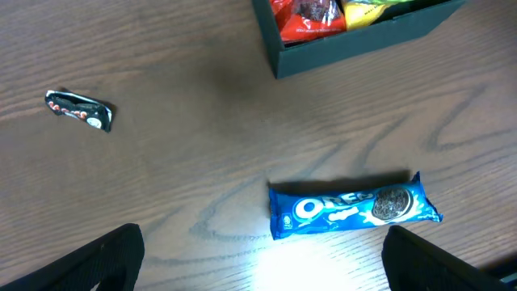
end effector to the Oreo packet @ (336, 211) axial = 0.148 m
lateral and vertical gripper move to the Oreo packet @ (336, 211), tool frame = 0.081 m right, 0.112 m down
